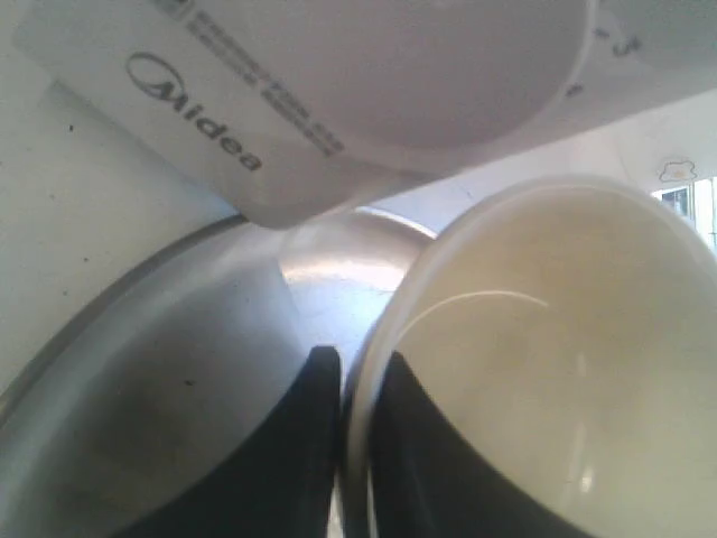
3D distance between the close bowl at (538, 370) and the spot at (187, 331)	10 centimeters
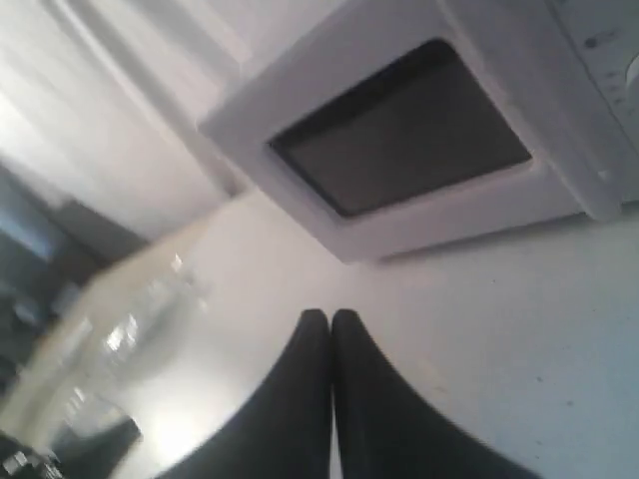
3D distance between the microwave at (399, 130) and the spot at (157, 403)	55 centimeters
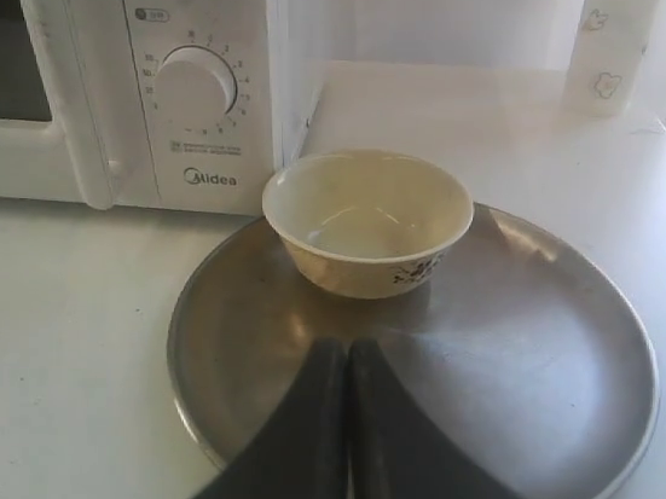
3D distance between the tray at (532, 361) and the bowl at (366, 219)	14 centimeters
